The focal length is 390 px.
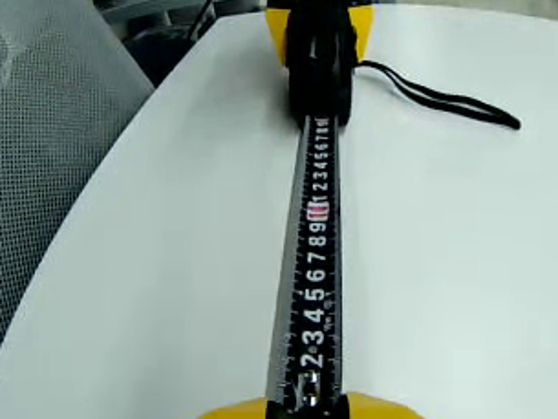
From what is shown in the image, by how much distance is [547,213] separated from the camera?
0.631 feet

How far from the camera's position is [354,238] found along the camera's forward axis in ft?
0.662

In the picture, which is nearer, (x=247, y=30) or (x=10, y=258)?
(x=10, y=258)

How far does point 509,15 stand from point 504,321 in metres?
0.538

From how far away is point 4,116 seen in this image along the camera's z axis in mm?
244

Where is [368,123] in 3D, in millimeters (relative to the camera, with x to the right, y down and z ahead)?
(66, -65, 279)

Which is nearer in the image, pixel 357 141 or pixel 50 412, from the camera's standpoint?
pixel 50 412

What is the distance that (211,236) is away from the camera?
218mm

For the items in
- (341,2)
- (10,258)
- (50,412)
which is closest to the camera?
(50,412)

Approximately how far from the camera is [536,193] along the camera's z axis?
20.5cm

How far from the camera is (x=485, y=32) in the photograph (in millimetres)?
410

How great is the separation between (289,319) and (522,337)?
4.23 inches

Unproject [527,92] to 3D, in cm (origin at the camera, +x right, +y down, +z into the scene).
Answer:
(22.9, -11.2, 29.3)

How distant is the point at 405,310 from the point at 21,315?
22.0cm

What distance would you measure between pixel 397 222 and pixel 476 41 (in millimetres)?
327

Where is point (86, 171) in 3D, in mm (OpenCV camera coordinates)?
(-172, -34, 313)

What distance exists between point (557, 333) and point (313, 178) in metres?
0.156

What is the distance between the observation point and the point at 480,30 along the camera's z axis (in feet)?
1.363

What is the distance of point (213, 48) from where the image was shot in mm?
446

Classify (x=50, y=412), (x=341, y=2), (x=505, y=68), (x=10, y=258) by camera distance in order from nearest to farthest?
(x=50, y=412), (x=10, y=258), (x=341, y=2), (x=505, y=68)

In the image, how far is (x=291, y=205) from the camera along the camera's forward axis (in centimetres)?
21.3

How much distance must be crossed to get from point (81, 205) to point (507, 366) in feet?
0.926

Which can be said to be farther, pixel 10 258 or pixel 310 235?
pixel 10 258
